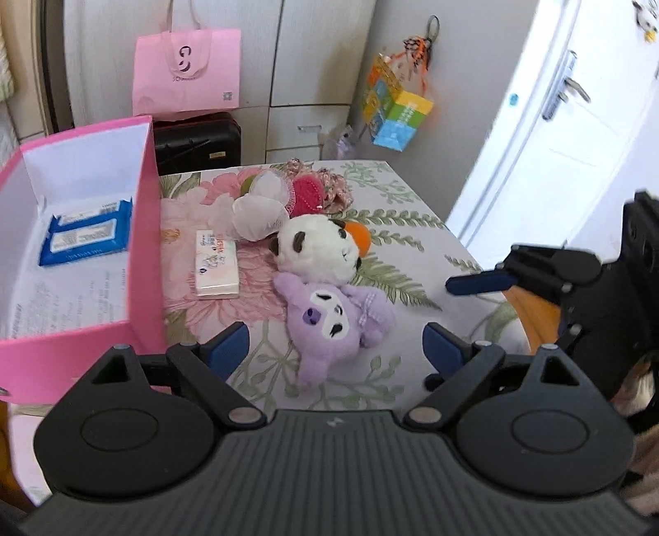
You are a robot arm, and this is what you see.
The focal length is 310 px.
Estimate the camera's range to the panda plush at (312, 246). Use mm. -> 268 mm.
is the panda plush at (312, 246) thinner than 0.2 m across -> Yes.
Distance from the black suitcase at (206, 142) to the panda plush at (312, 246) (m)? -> 0.68 m.
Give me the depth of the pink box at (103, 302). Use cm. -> 24 cm.
